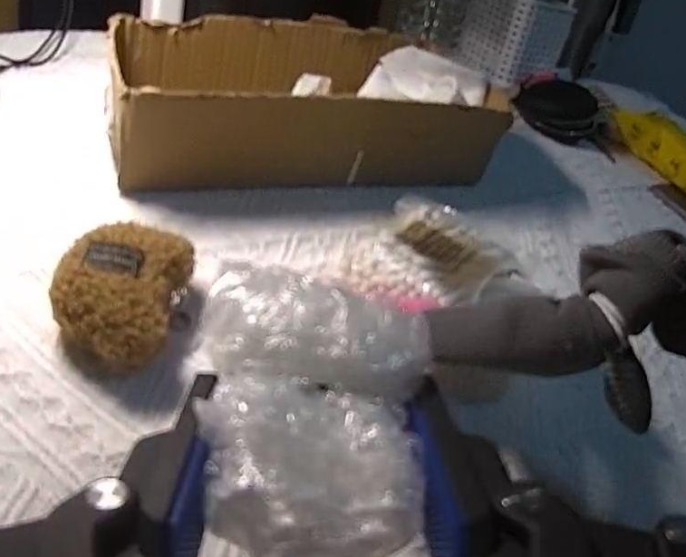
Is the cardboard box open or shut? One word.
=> Open
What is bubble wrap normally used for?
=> It is used to cushion and protect fragile items during packing or shipping.
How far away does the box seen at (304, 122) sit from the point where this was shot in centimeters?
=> 30.2 centimeters
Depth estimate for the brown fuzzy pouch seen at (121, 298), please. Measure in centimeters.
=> 20.1 centimeters
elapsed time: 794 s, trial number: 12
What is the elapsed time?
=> 794 s
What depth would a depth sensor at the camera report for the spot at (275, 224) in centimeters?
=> 30.9 centimeters
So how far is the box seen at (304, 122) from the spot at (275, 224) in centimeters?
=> 6.0 centimeters
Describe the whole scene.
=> A gripper with dark arms and blue inner pads is at a table covered with a white textured cloth, with clear bubble wrap between its jaws. Around it are a fuzzy brown item with a dark label, a grey fabric object and some blurry pink and white packaging. Behind them is a long cardboard box with white material inside, with a black object and something yellow off to the right.
